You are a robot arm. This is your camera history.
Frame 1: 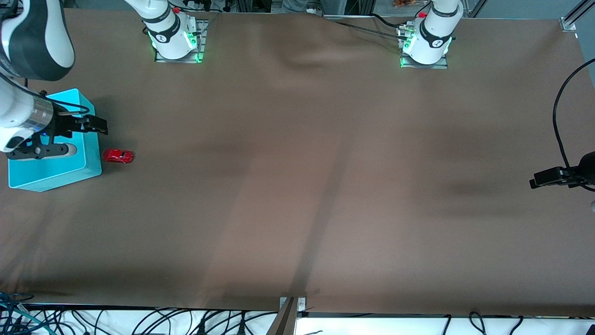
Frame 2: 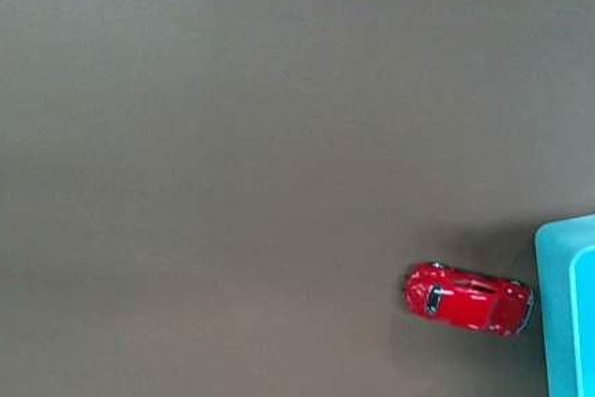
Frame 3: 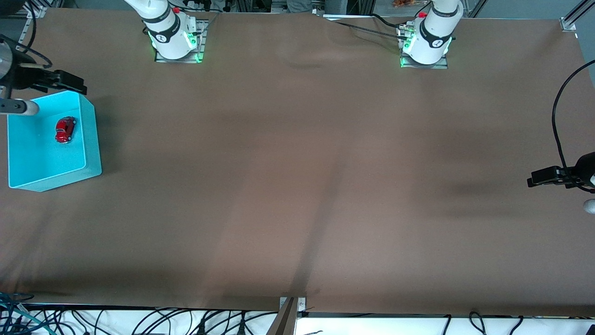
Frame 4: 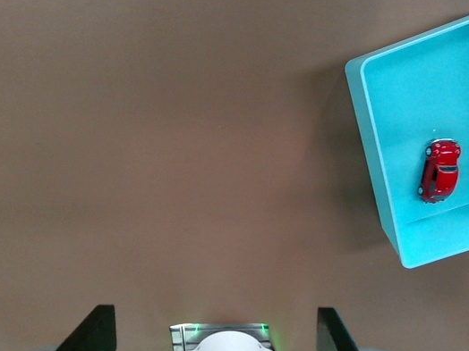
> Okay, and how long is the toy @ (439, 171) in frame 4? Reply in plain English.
The overall length of the toy @ (439, 171) in frame 4 works out to 0.104 m.
